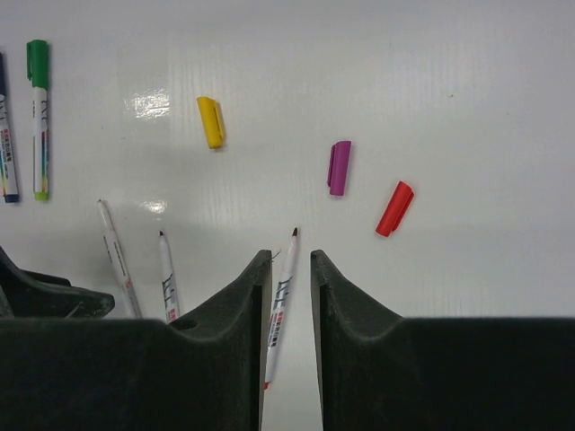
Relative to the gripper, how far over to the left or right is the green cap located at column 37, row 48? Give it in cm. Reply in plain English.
Compared with the fingertips, the green cap located at column 37, row 48 sits off to the side by 22.4 centimetres left.
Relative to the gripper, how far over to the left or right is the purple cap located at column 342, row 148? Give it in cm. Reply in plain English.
Compared with the fingertips, the purple cap located at column 342, row 148 sits off to the side by 3.8 centimetres right.
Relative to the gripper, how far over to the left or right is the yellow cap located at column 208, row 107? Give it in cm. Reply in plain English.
Compared with the fingertips, the yellow cap located at column 208, row 107 sits off to the side by 6.7 centimetres left.
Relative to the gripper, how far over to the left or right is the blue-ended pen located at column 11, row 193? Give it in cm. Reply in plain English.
Compared with the fingertips, the blue-ended pen located at column 11, row 193 sits off to the side by 25.9 centimetres left.
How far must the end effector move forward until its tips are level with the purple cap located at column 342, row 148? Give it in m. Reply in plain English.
Along the gripper's pointing direction, the purple cap located at column 342, row 148 lies ahead of the fingertips by 0.126 metres.
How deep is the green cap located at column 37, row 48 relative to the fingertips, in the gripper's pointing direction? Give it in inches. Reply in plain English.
Projected onto the approach axis, the distance from the fingertips to the green cap located at column 37, row 48 comes to 9.0 inches.
